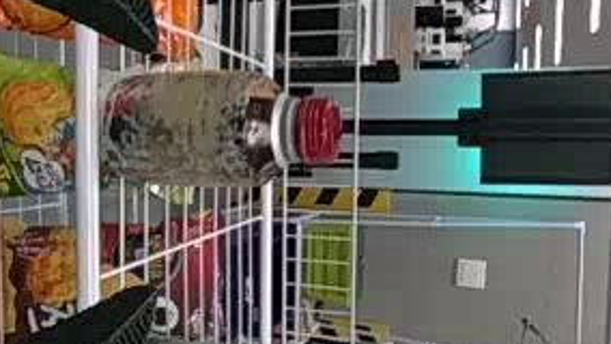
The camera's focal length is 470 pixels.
For the bottle @ (209,130), the width is 6.3 centimetres.
The overall length of the bottle @ (209,130) works out to 13.2 centimetres.
